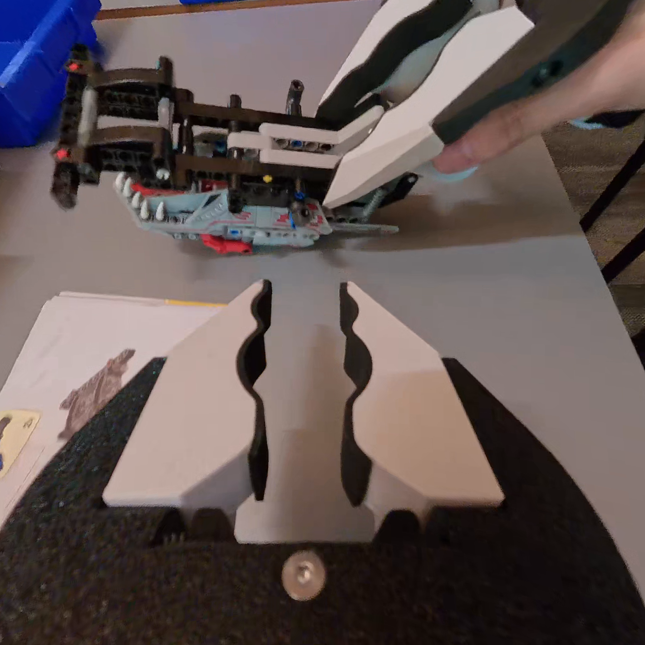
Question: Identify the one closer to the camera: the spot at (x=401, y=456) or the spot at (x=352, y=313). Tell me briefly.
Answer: Going with the spot at (x=401, y=456).

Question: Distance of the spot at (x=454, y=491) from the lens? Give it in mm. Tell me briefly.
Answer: Approximately 66mm.

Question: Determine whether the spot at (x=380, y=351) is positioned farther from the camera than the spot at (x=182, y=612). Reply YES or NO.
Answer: YES

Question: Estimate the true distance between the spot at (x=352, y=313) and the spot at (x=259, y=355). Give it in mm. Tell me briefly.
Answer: That's roughly 34mm.

